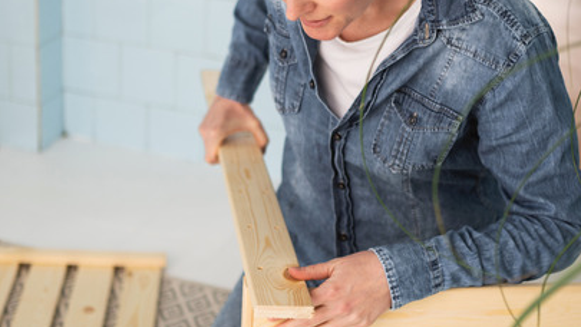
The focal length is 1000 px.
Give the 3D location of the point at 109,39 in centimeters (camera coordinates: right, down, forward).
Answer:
(-60, -41, 333)

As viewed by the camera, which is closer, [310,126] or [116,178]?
[310,126]

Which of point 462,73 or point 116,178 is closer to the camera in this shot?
point 462,73

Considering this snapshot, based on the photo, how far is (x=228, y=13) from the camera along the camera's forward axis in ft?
10.3

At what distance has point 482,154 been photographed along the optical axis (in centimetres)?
148

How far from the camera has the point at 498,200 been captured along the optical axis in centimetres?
167

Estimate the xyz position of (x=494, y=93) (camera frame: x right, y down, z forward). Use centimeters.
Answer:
(29, -10, 140)

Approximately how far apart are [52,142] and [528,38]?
2.33 meters

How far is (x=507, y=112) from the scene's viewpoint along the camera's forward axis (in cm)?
140

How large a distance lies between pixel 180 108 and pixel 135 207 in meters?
0.41

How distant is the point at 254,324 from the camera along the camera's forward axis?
119 cm

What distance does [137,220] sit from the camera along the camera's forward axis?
3039 mm

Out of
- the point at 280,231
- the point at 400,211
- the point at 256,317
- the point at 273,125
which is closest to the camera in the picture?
the point at 256,317

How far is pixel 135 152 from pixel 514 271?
7.34 feet

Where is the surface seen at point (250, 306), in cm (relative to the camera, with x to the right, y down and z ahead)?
(-5, 17, 121)

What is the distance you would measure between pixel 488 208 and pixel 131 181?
5.88 ft

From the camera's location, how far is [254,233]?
1373mm

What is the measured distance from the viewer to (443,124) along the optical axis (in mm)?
1520

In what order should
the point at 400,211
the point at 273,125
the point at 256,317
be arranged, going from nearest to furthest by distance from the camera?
the point at 256,317 < the point at 400,211 < the point at 273,125

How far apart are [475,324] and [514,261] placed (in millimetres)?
144

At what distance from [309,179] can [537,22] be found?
51cm

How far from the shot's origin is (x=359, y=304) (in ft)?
4.04

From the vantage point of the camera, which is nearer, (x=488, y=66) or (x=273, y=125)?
(x=488, y=66)
